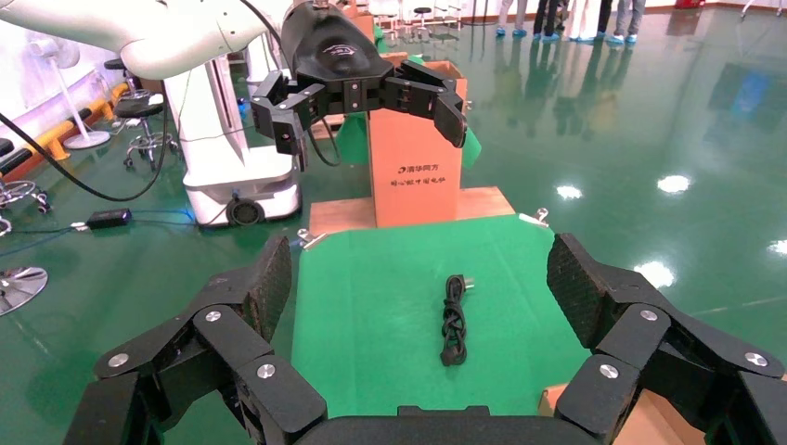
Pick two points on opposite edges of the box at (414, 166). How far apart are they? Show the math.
Real span ~ 34.7 cm
Endpoints: (371, 169), (460, 163)
Span in pixels = sqrt((460 - 371)**2 + (169 - 163)**2) = 89 px
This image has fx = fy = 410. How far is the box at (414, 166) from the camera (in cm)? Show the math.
Depth = focal length * real span / span in pixels = 410 * 34.7 / 89 = 159.9 cm
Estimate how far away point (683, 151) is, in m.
2.284
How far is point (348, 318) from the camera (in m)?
0.702
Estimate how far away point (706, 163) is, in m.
2.167
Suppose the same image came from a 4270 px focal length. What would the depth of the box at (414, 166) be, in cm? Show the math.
Depth = focal length * real span / span in pixels = 4270 * 34.7 / 89 = 1664.8 cm
